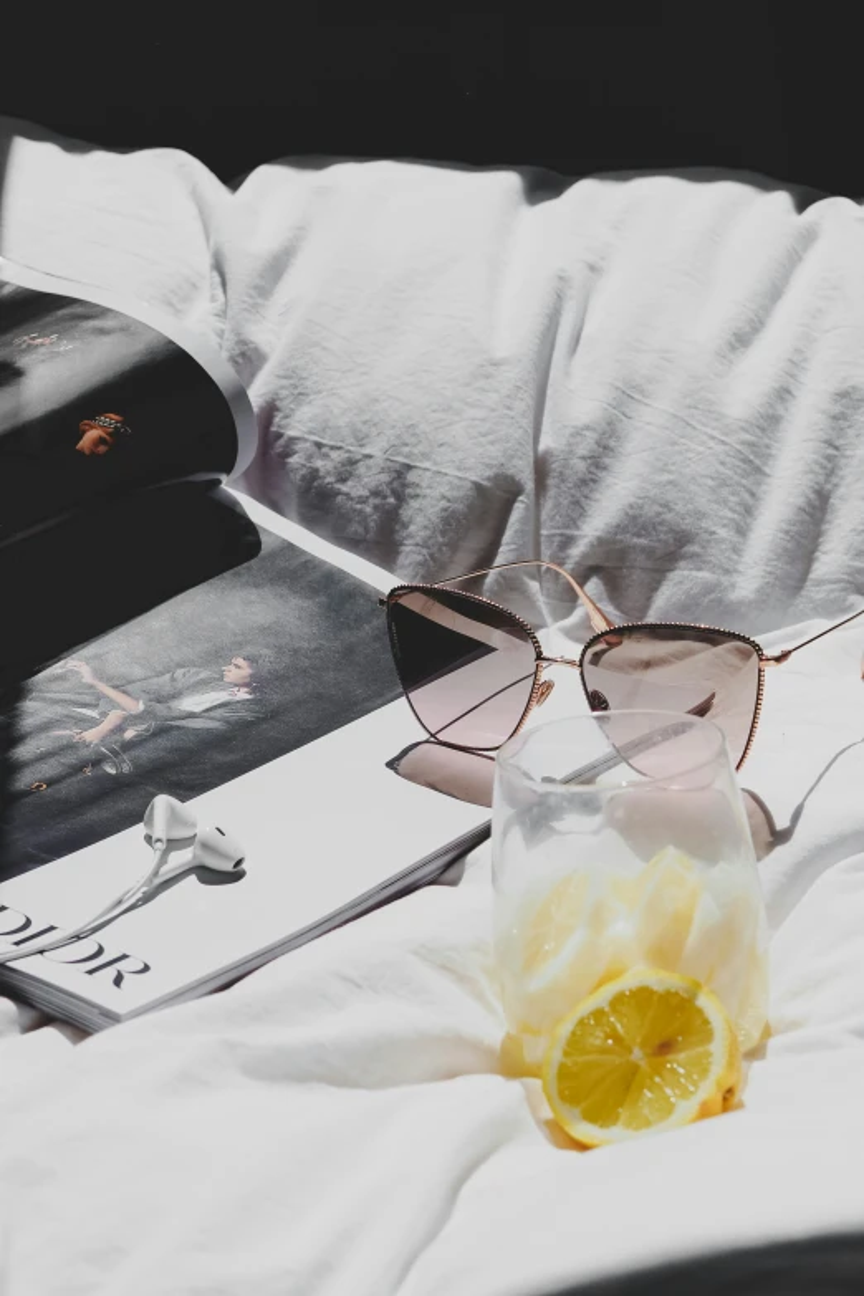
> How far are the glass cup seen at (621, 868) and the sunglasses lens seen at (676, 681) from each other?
Around 6.1 in.
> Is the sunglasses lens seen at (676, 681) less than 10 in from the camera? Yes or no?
no
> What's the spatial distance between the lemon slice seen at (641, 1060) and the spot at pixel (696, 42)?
Around 25.3 in, point to point.
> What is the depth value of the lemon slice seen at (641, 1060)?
21.3 in.
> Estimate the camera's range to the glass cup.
About 22.5 in from the camera.
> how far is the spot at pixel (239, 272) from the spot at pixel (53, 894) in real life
Roughly 15.6 in in a straight line.
